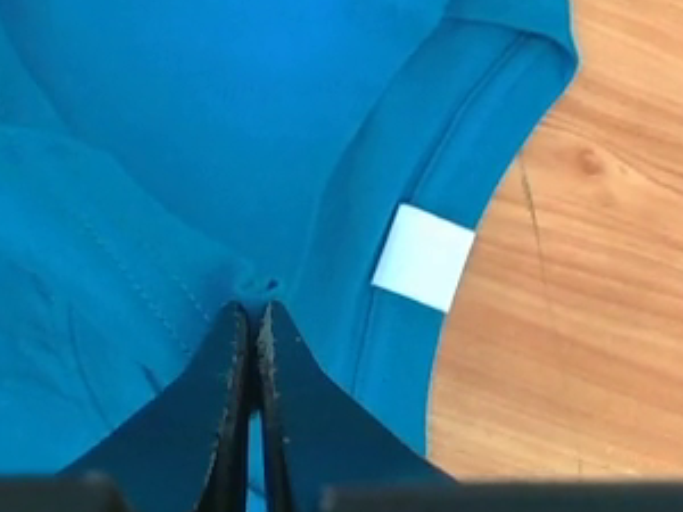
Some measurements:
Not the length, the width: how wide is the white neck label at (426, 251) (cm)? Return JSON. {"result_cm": 2.4}
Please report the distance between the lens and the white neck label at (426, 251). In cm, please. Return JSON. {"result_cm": 25.6}
